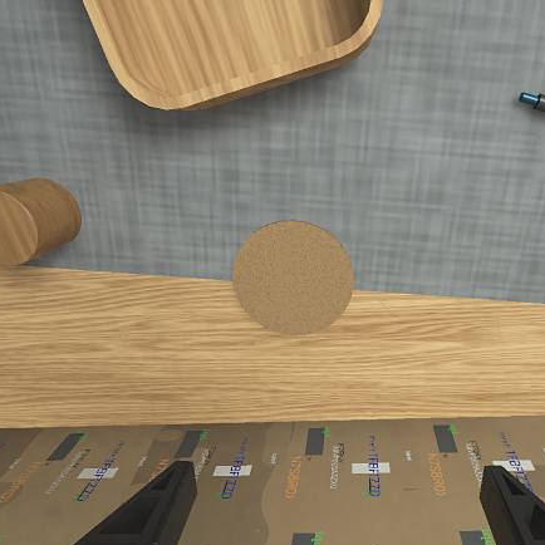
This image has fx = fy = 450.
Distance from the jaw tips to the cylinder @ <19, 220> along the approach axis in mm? 148
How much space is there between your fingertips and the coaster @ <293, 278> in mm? 195
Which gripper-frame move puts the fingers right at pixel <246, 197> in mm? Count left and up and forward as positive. [66, 67, 195]
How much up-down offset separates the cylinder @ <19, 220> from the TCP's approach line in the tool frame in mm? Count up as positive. 60
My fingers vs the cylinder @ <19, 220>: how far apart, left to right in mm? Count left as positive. 195
